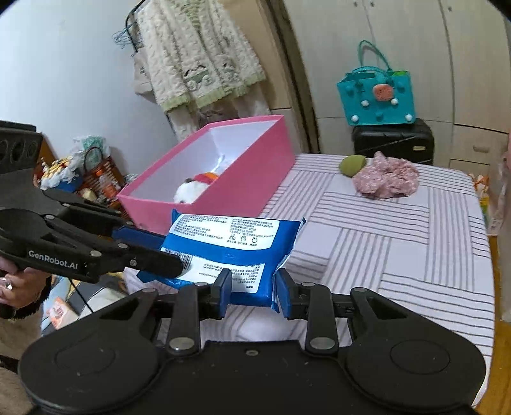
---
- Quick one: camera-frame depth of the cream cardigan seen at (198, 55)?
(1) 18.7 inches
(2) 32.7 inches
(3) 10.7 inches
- (2)
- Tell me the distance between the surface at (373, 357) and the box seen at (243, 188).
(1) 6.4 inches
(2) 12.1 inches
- (2)
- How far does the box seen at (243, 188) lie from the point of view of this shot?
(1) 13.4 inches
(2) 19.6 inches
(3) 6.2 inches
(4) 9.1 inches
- (1)
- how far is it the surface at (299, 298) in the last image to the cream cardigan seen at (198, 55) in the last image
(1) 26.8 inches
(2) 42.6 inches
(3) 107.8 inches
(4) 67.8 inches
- (2)
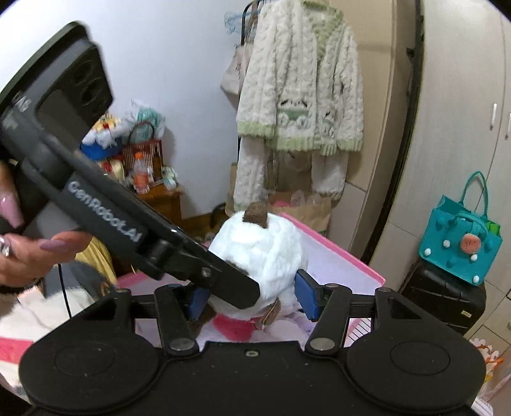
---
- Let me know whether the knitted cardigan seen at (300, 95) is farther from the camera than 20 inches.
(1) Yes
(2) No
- (1)
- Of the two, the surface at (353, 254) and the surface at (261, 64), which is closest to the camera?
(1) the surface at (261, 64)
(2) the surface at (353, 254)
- (1)
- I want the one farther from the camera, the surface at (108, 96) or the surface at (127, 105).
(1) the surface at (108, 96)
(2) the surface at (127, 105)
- (2)
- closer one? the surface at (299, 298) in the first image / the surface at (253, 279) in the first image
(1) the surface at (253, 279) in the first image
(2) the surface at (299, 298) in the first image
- (2)
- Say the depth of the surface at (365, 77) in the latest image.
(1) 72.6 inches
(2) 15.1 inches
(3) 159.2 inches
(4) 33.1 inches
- (4)
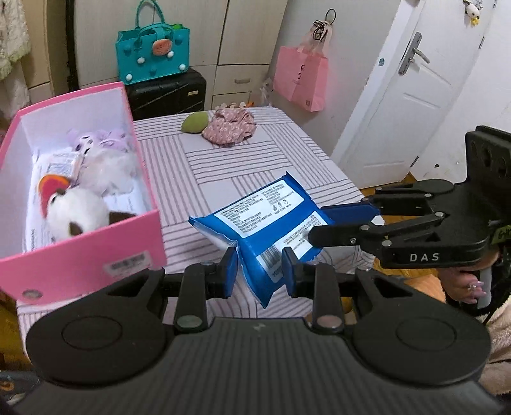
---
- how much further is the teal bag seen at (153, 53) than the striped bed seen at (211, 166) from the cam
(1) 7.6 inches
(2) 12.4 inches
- (2)
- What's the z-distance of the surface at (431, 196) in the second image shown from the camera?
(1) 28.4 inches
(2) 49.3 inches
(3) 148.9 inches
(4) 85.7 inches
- (1)
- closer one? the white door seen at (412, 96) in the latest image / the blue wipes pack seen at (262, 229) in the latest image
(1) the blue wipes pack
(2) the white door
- (1)
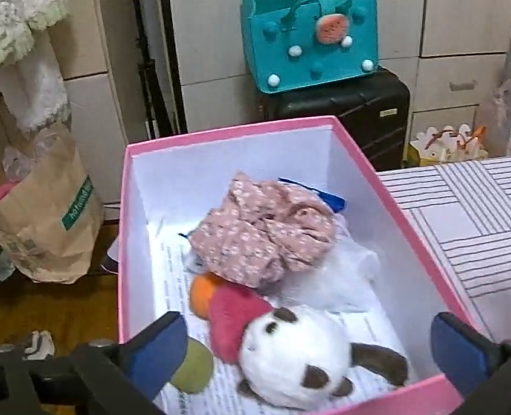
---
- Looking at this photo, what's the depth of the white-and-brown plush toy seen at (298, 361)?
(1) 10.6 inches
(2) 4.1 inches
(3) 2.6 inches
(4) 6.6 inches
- (1)
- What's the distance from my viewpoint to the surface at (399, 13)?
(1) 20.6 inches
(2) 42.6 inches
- (2)
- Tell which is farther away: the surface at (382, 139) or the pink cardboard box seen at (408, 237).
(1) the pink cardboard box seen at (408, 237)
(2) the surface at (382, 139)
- (2)
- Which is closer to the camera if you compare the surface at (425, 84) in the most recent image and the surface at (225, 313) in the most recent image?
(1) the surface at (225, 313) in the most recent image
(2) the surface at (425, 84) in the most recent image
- (1)
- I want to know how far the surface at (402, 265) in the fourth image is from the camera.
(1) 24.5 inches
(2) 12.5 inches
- (2)
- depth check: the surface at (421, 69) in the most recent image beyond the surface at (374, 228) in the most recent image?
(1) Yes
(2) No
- (1)
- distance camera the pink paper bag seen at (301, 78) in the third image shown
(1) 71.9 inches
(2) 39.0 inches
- (2)
